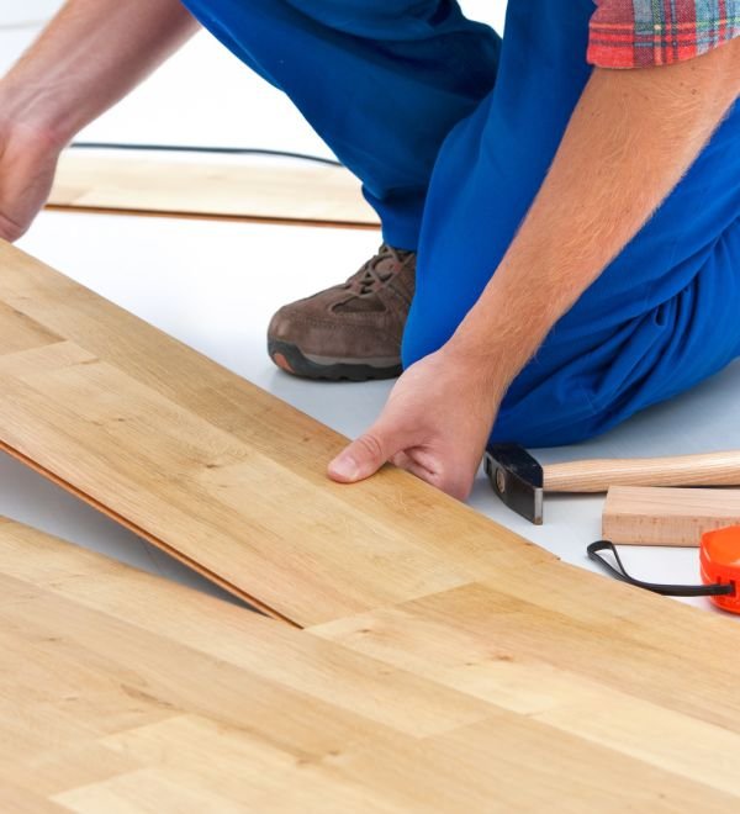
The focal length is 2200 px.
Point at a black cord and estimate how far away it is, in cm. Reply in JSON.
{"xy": [204, 149], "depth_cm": 288.1}
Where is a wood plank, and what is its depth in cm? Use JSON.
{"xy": [211, 188], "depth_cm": 260.6}
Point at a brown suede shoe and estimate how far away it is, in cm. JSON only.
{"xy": [348, 323], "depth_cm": 197.1}
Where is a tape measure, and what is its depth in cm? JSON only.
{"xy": [711, 567], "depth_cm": 156.6}
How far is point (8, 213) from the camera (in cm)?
199.7
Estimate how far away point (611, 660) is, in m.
1.44
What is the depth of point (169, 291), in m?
2.24
